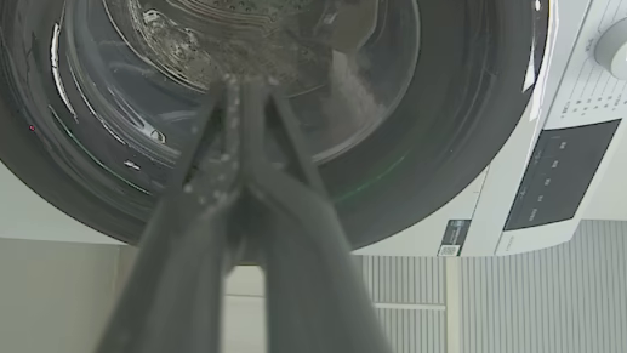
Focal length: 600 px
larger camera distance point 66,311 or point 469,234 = point 66,311
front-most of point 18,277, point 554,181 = point 554,181
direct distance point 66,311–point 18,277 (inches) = 11.4
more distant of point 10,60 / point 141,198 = point 141,198
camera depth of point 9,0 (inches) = 17.4
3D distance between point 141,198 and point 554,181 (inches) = 17.5
